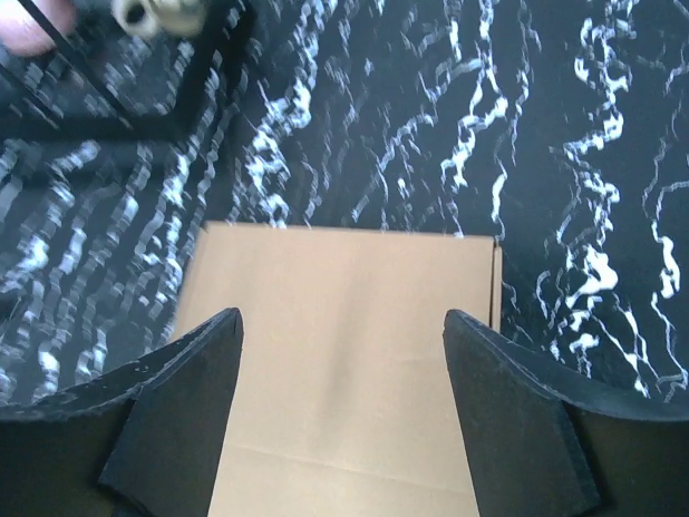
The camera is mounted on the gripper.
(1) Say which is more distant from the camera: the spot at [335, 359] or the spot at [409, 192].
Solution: The spot at [409, 192].
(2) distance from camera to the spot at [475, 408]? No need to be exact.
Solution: 0.11 meters.
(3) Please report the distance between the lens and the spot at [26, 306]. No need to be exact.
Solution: 0.49 meters.
